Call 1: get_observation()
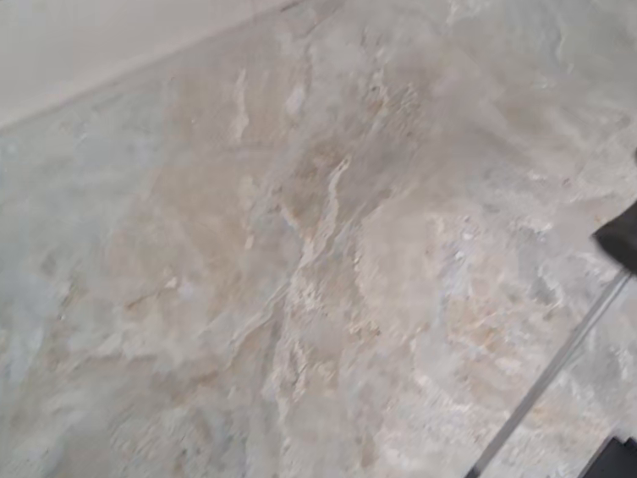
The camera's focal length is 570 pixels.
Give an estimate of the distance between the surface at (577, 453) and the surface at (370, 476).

Best guess: 11.5 centimetres.

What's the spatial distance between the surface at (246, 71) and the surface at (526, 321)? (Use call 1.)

Around 29.0 centimetres.

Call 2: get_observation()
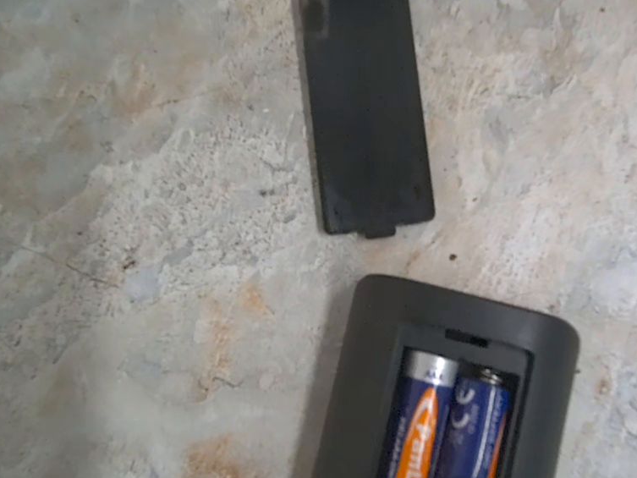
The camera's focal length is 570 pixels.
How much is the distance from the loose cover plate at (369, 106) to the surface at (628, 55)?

I get 5.8 centimetres.

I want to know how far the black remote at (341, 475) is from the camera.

Its depth is about 10.3 centimetres.

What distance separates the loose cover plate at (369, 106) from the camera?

Roughly 12.3 centimetres.

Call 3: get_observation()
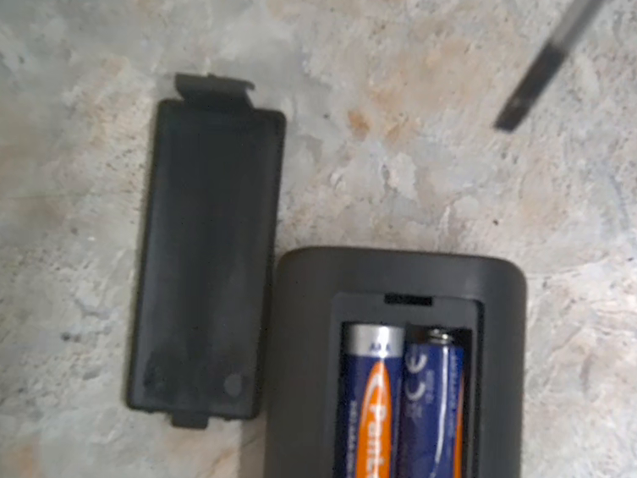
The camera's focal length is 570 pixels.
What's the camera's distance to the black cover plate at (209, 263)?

About 10.7 centimetres.

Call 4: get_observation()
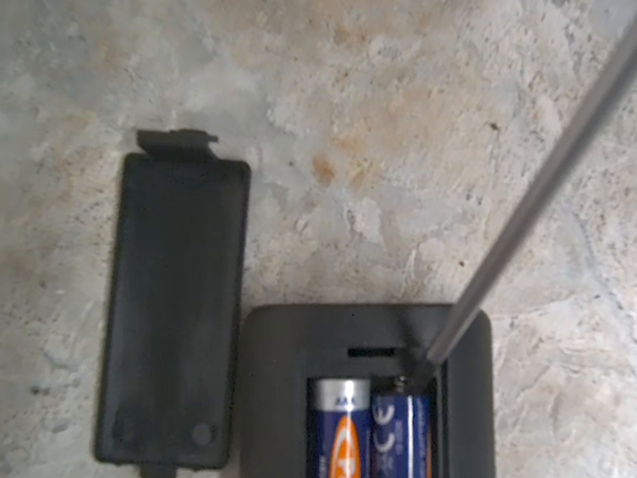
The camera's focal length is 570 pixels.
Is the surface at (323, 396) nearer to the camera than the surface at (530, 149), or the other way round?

The surface at (323, 396) is closer.

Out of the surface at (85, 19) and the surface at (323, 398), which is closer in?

the surface at (323, 398)

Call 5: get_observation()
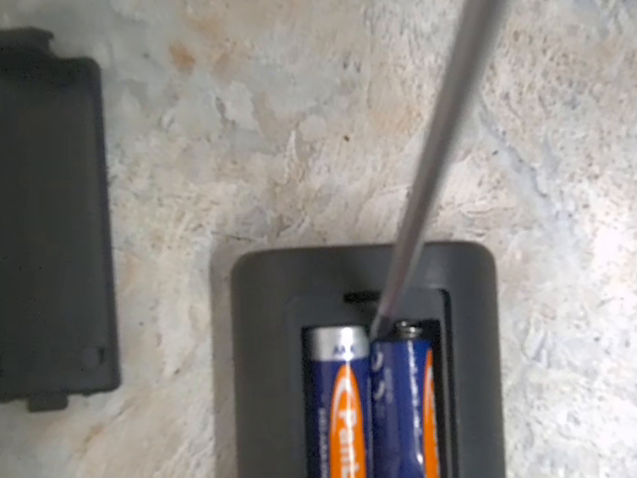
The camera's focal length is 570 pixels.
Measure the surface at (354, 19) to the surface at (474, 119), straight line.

roughly 2.8 centimetres

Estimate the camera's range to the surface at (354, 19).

It's about 10.7 centimetres away.

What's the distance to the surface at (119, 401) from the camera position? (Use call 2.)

Looks like 12.5 centimetres.

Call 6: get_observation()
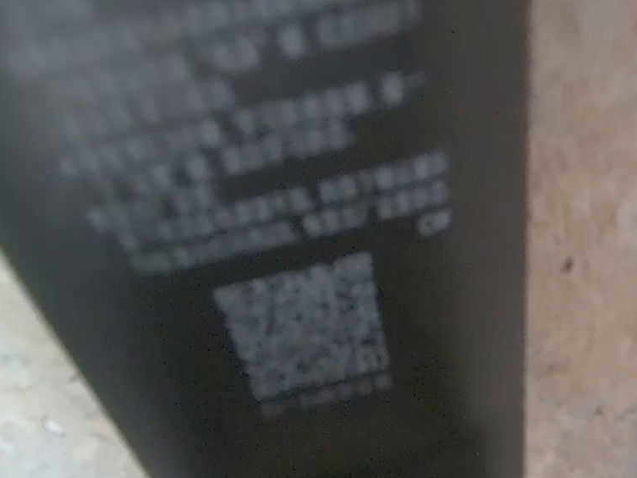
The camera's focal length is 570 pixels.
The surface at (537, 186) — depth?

Its depth is about 5.9 centimetres.

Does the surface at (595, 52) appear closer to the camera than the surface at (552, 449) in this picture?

Yes

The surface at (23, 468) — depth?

The surface at (23, 468) sits about 7.5 centimetres away.

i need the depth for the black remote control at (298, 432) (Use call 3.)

Looks like 9.0 centimetres.

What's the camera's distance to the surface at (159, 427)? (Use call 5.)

The camera is 10.2 centimetres from the surface at (159, 427).

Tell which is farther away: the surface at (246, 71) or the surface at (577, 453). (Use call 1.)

Looks like the surface at (246, 71).

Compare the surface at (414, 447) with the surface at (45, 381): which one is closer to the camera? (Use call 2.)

Closer: the surface at (414, 447)

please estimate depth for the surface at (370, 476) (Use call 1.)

The camera is 29.5 centimetres from the surface at (370, 476).

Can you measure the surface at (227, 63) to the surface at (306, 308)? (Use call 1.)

Around 22.8 centimetres.

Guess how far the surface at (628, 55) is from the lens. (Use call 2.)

Roughly 12.0 centimetres from the viewpoint.

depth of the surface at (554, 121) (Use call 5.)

Maybe 10.6 centimetres.

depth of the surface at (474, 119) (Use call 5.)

10.6 centimetres or so.

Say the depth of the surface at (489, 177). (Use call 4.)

That's 11.3 centimetres.

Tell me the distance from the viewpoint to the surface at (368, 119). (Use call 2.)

It's roughly 12.3 centimetres from the lens.

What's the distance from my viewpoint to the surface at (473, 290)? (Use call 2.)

About 11.8 centimetres.

